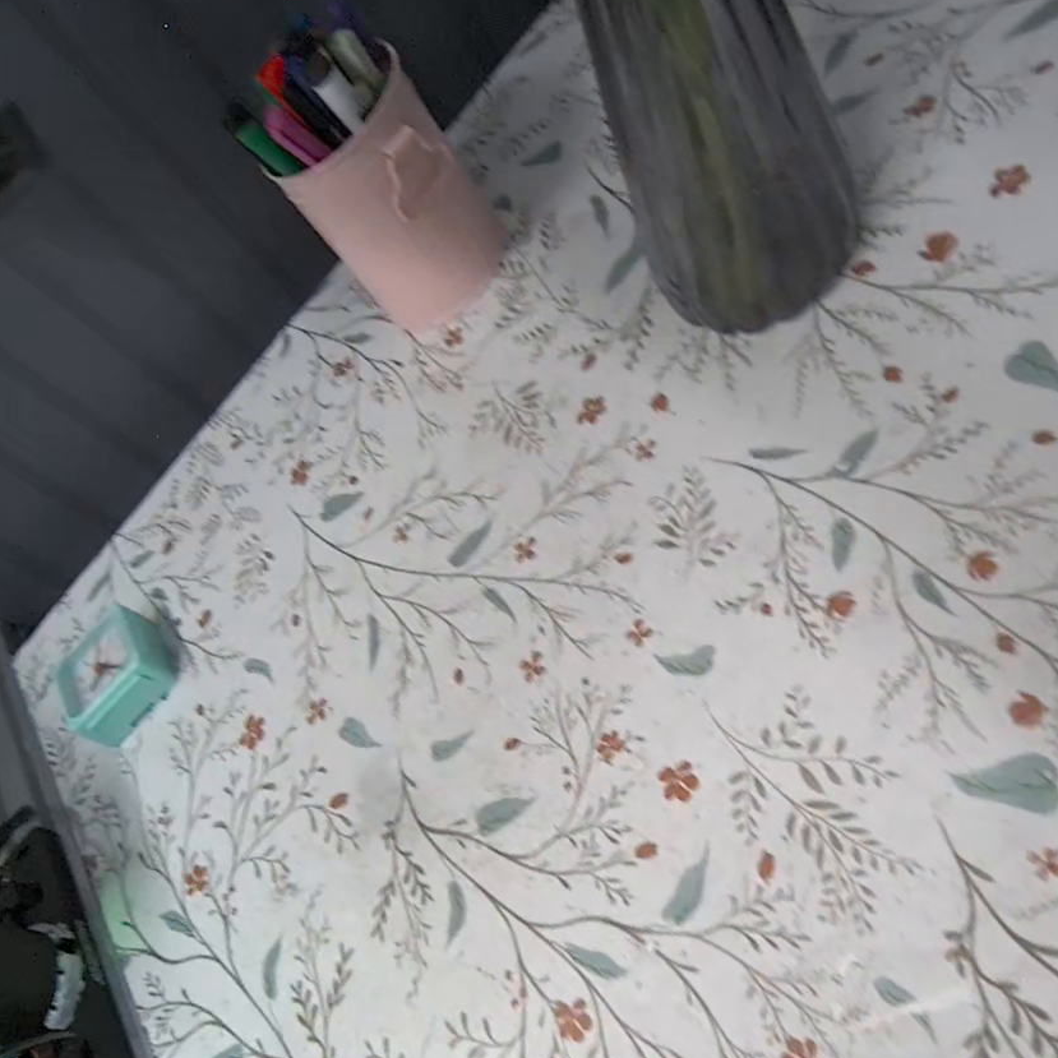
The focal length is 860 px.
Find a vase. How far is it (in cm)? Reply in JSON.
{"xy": [742, 190], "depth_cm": 36.4}
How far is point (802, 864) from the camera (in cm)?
31.7
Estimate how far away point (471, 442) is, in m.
0.487
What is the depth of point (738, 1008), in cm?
30.7
